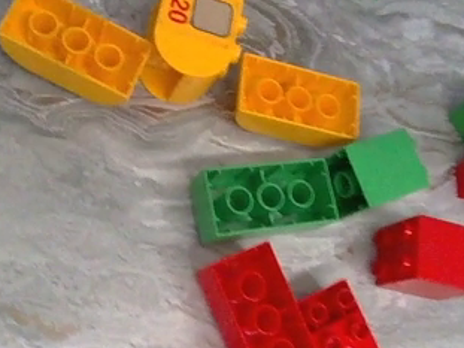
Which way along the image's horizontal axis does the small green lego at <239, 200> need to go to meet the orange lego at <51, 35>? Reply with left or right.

Left

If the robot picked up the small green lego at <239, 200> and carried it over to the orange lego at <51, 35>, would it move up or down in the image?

Up

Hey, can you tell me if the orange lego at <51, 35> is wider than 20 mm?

Yes

